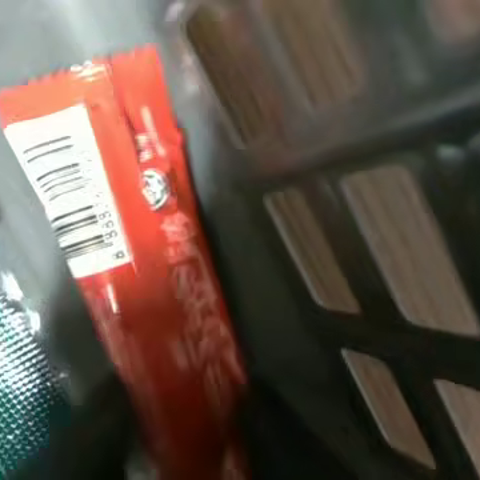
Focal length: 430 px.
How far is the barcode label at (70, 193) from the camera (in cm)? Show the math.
Real size ≈ 1.2 cm
Edges: (43, 203), (106, 181)
Size in pixels = sqrt((106 - 43)^2 + (203 - 181)^2) = 67 px
Depth = focal length * real size / size in pixels = 430 * 1.2 / 67 = 7.7 cm
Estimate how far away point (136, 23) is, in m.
0.088
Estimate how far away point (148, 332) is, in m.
0.083
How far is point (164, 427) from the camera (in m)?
0.083
